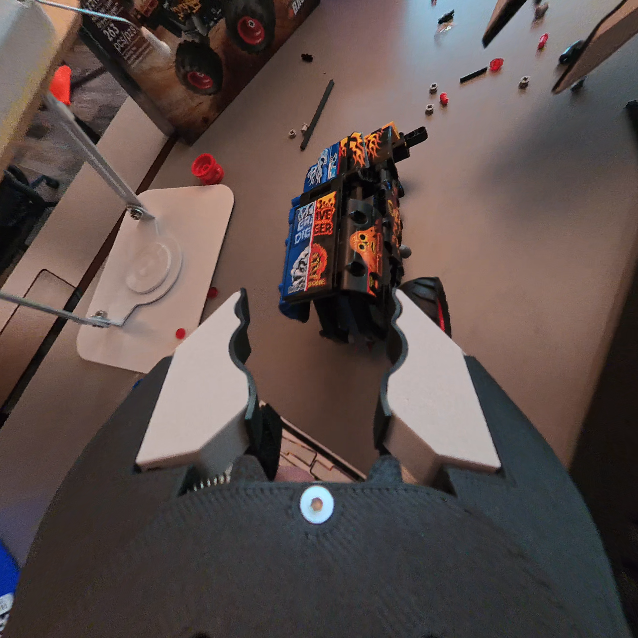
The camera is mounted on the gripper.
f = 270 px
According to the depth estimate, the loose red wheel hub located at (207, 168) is 31.8 cm from the camera.
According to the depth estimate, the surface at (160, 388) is 7.8 cm from the camera.
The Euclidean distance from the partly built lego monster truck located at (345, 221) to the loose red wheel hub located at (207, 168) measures 26.1 cm.
